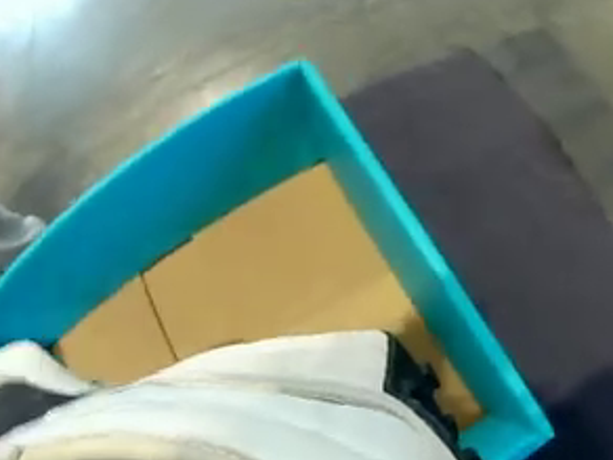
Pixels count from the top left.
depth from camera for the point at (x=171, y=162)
Approximately 32.2 centimeters.
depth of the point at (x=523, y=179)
Approximately 38.9 centimeters.
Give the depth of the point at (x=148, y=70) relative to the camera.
Approximately 164.7 centimeters.
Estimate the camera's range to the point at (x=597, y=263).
Approximately 34.8 centimeters.
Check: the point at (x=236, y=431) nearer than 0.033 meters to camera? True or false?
False.
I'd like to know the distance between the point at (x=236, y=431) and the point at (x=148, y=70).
Approximately 184.0 centimeters.
